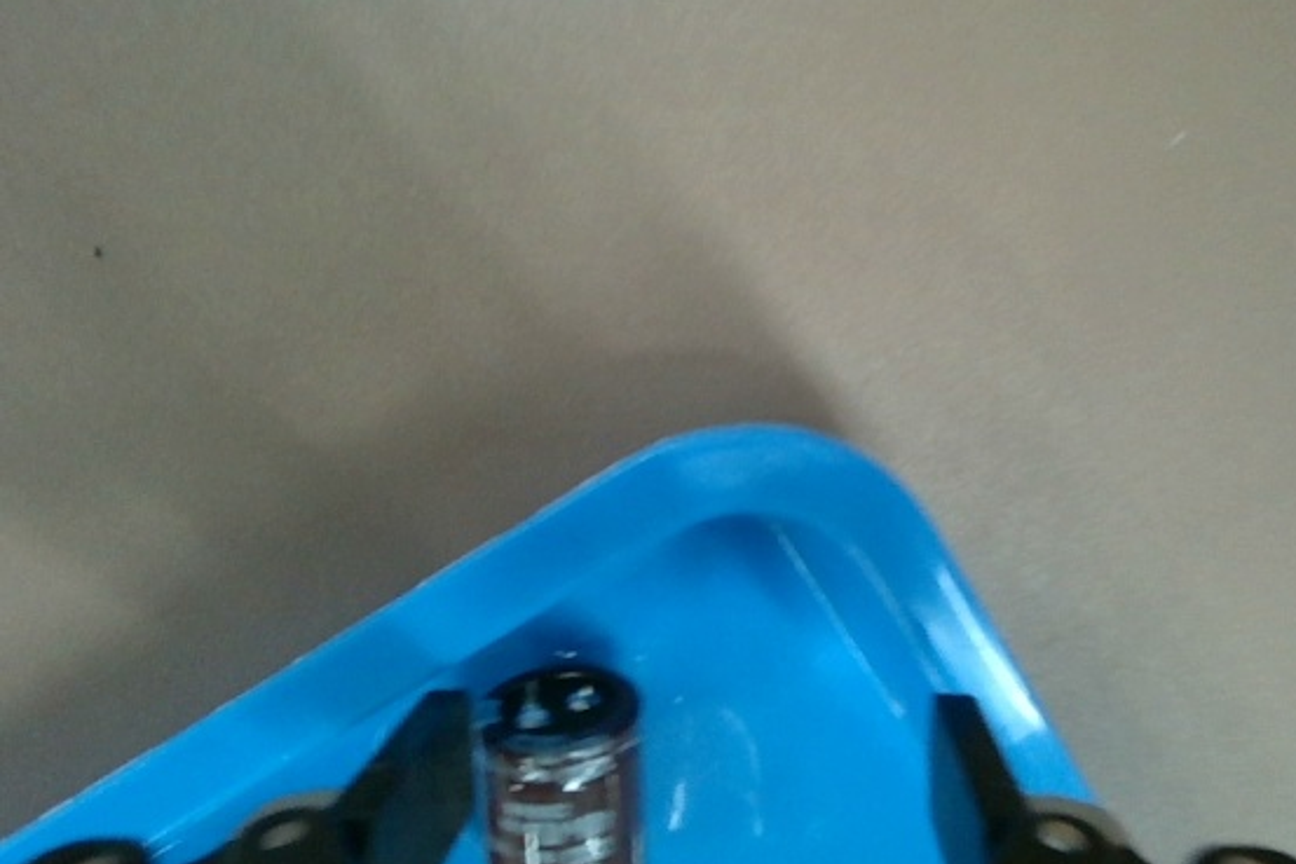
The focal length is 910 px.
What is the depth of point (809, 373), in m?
0.173
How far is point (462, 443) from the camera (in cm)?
16.9
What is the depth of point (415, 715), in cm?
14.2
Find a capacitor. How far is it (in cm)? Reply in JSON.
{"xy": [563, 818], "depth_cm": 14.8}
